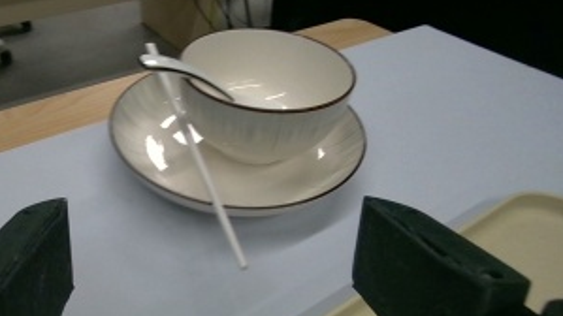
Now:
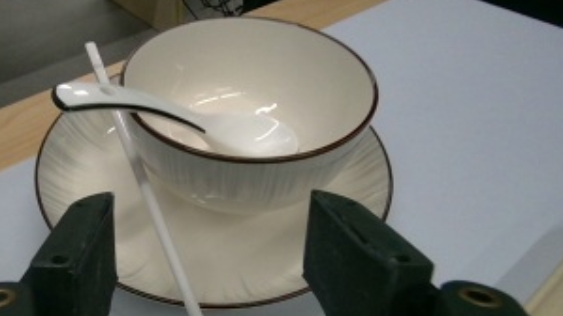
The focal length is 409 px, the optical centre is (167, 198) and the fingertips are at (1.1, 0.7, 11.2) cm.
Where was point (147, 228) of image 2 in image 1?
[190, 167]
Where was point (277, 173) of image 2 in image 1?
[281, 122]
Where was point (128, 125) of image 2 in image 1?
[183, 88]
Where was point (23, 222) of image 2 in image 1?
[83, 172]
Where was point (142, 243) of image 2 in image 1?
[183, 178]
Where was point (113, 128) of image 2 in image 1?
[166, 102]
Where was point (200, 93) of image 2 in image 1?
[231, 82]
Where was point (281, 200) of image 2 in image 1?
[283, 146]
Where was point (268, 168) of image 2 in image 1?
[275, 117]
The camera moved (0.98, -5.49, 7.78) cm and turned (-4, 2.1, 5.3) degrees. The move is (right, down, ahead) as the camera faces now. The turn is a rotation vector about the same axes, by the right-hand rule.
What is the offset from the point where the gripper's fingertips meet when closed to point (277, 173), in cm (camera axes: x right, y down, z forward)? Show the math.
Same point in image 1: (281, 122)
Lens distortion: small
With the camera's turn undone = (281, 122) rotated by (4, -2.1, -5.3) degrees = (258, 83)
Disparity in y = 83 - 173 = -90 px
Pixels from centre = 83 - 198 = -115 px
Depth = (focal length × move down - pixels from centre × move ahead) / disparity = (409 × (-5.49) - (-115) × 7.78) / (-90) = (-2245.41 - (-894.7)) / (-90) = -1350.71 / (-90) = 15.0 cm
Right of the camera = (x - centre x) × depth / focal length = (277 - 167) × 15.0 / 409 = 4.0 cm
Down from the camera = (y - centre y) × depth / focal length = (173 - 198) × 15.0 / 409 = -0.9 cm
From the fingertips = (right, down, depth) - fingertips = (4.0, -0.9, 15.0) - (1.1, 0.7, 11.2) = (2.9, -1.6, 3.8) cm
Would the fingertips close on that exact spot? no
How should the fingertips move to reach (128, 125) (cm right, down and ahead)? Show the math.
Same point in image 1: (183, 88)
Lens distortion: small
With the camera's turn undone = (183, 88) rotated by (4, -2.1, -5.3) degrees = (156, 56)
Disparity in y = 56 - 125 = -69 px
Pixels from centre = 56 - 198 = -142 px
Depth = (focal length × move down - pixels from centre × move ahead) / disparity = (409 × (-5.49) - (-142) × 7.78) / (-69) = (-2245.41 - (-1104.76)) / (-69) = -1140.65 / (-69) = 16.5 cm
Right of the camera = (x - centre x) × depth / focal length = (128 - 167) × 16.5 / 409 = -1.6 cm
Down from the camera = (y - centre y) × depth / focal length = (125 - 198) × 16.5 / 409 = -2.9 cm
From the fingertips = (right, down, depth) - fingertips = (-1.6, -2.9, 16.5) - (1.1, 0.7, 11.2) = (-2.7, -3.6, 5.3) cm
Would the fingertips close on that exact spot? no
